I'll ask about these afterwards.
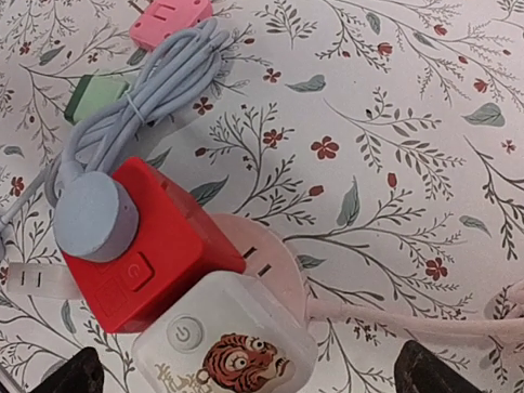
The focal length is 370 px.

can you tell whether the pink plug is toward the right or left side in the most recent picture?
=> Left.
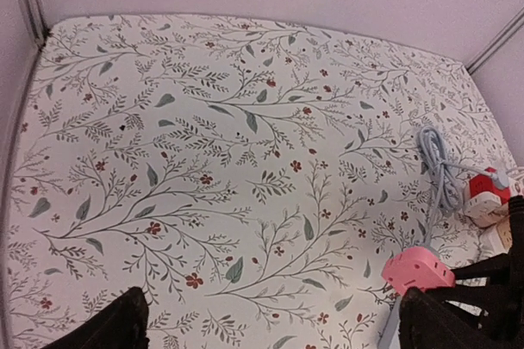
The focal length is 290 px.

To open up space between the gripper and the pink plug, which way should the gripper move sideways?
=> Left.
